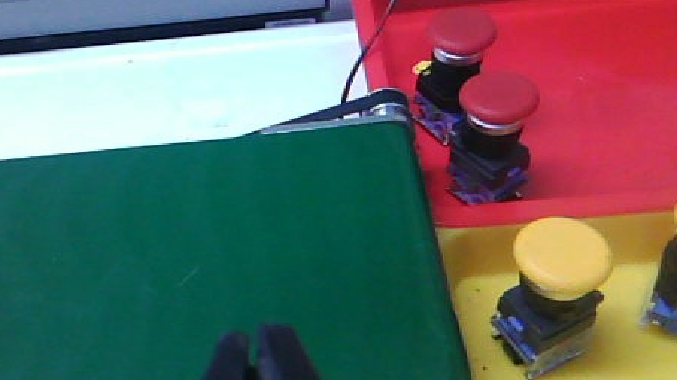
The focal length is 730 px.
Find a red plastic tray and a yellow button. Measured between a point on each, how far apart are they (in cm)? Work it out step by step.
Red plastic tray: pixel (616, 24), depth: about 50.7 cm
Yellow button: pixel (559, 252), depth: about 29.7 cm
Difference in the image plane: about 18.7 cm
Depth difference = 50.7 - 29.7 = 21.0 cm
Distance = sqrt(difference in the image plane^2 + depth difference^2) = sqrt(18.7^2 + 21.0^2) = 28.1 cm
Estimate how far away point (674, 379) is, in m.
0.33
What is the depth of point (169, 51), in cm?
56.2
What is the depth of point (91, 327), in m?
0.32
